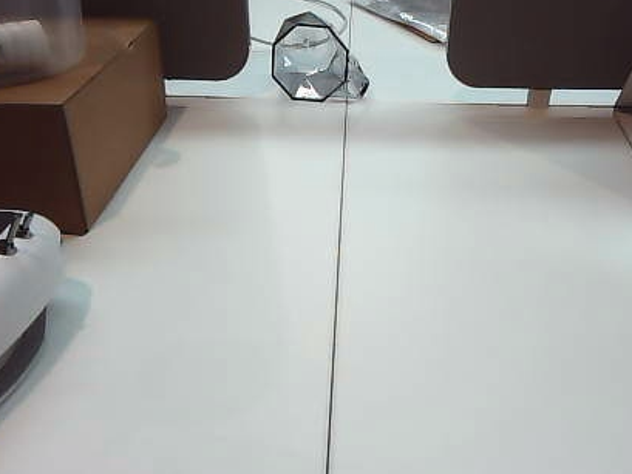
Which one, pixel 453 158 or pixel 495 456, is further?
pixel 453 158

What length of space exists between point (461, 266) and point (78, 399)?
0.780 feet

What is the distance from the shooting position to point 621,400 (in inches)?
13.19

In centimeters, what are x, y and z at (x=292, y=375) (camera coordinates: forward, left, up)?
(35.4, 1.2, -7.0)

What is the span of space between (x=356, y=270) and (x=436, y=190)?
0.137 m

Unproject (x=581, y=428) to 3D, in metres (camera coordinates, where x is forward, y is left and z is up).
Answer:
(0.319, -0.124, -0.089)

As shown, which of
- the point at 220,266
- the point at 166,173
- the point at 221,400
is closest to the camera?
the point at 221,400

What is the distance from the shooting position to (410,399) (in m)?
0.338

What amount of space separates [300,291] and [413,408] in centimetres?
11.6

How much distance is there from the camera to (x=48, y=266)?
0.365 metres

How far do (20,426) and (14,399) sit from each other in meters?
0.021

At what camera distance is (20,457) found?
1.019 feet

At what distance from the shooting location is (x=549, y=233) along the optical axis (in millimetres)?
482

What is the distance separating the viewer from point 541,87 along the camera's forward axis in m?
0.702

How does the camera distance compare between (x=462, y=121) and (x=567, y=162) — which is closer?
(x=567, y=162)

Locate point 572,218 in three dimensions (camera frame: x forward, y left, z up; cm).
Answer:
(50.1, -18.7, 1.4)

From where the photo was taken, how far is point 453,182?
1.821 ft

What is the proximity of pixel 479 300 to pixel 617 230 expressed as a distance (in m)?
0.145

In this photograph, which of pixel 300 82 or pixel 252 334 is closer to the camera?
pixel 252 334

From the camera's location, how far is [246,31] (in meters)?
0.688

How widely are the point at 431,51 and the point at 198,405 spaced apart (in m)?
0.686

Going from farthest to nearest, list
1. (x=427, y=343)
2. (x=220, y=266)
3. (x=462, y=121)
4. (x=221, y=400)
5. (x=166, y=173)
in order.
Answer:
(x=462, y=121), (x=166, y=173), (x=220, y=266), (x=427, y=343), (x=221, y=400)

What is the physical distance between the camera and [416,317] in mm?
396
